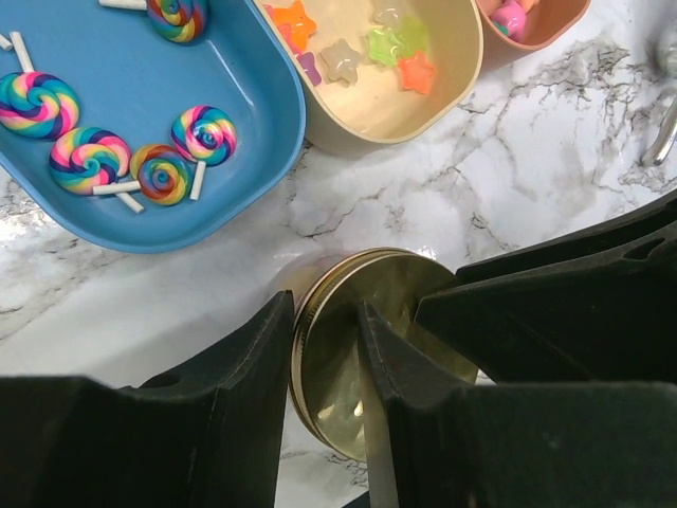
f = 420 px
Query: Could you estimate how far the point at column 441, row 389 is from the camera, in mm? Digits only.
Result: 73
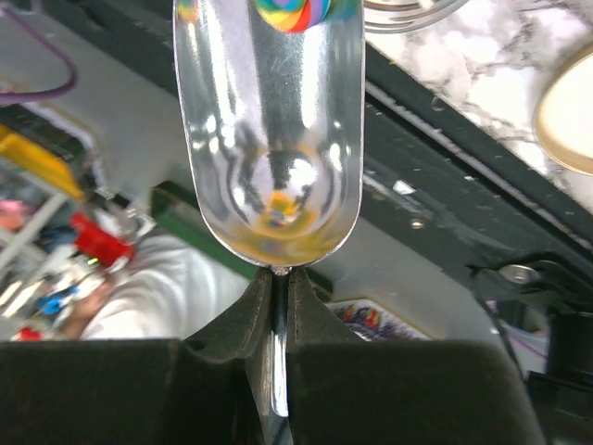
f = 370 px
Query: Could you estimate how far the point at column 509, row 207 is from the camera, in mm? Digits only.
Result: 270
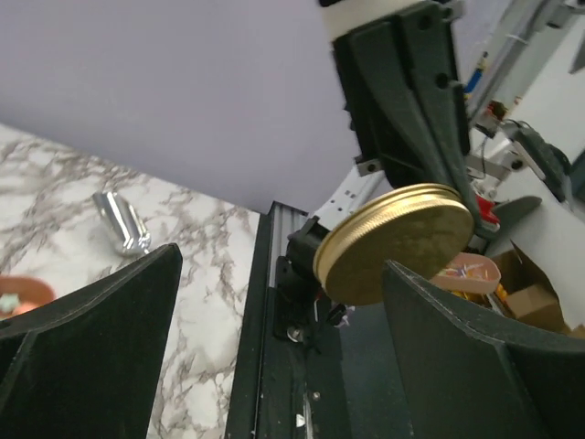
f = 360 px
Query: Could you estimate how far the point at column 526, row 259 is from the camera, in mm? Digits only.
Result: 2153
